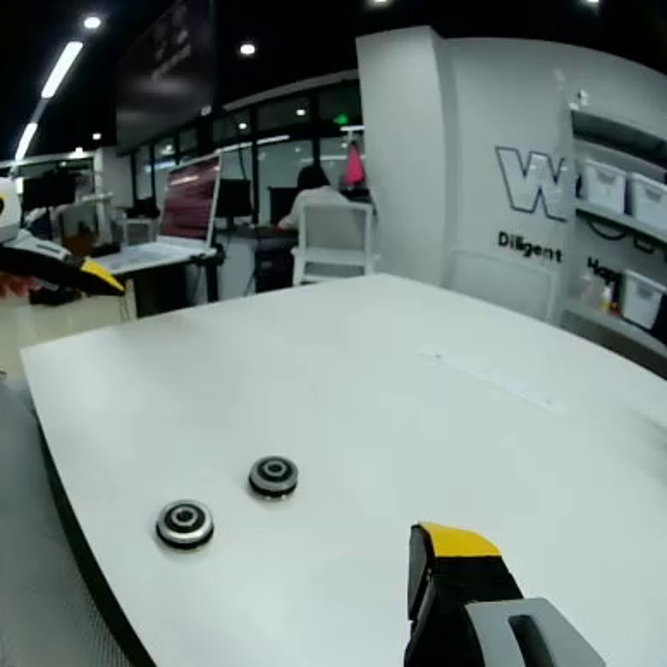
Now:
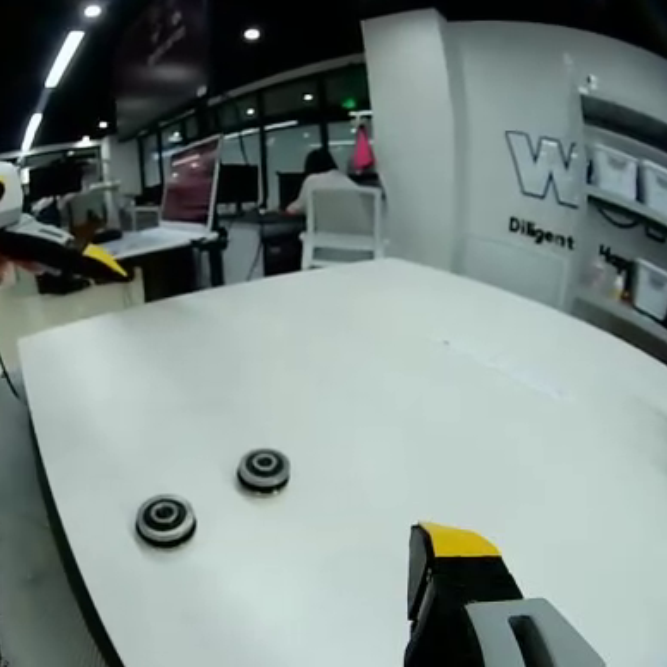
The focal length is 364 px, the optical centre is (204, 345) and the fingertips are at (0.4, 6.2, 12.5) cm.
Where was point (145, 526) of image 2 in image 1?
[166, 529]
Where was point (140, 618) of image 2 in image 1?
[164, 616]
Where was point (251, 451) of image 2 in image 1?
[262, 458]
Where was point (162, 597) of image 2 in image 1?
[185, 596]
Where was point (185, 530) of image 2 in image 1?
[203, 533]
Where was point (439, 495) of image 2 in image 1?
[436, 502]
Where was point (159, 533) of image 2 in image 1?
[179, 536]
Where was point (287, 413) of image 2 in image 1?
[290, 423]
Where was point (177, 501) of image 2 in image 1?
[196, 505]
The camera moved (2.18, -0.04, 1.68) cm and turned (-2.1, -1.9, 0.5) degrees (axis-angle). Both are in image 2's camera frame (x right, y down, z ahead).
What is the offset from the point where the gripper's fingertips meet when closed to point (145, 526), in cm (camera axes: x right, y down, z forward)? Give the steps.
Same point in image 1: (166, 529)
Lens distortion: significant, but it mostly cancels in the depth
Without the rotation = (166, 529) rotated by (2.1, 1.9, -0.5) degrees = (180, 512)
Parallax in x = 180 − 145 = 35 px
Pixels from centre = 180 − 204 = -24 px
Depth = (focal length × move right − pixels from centre × move ahead) ÷ parallax = (364 × 2.18 − (-24) × 1.68) ÷ 35 = (793.52 − (-40.32)) ÷ 35 = 833.84 ÷ 35 = 23.8 cm
Right of the camera ≈ -4.3 cm
Down from the camera ≈ 13.1 cm
From the fingertips = (right, down, depth) − fingertips = (-4.3, 13.1, 23.8) − (0.4, 6.2, 12.5) = (-4.7, 6.9, 11.3) cm
Between the fingers? no
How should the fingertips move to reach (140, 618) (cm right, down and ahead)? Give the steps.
Same point in image 1: (164, 616)
Lens distortion: too large to triangulate
Estimated depth ≈ 17.8 cm
Right of the camera ≈ -4.0 cm
Down from the camera ≈ 17.0 cm
From the fingertips = (right, down, depth) − fingertips = (-4.0, 17.0, 17.8) − (0.4, 6.2, 12.5) = (-4.4, 10.8, 5.3) cm
Between the fingers? no
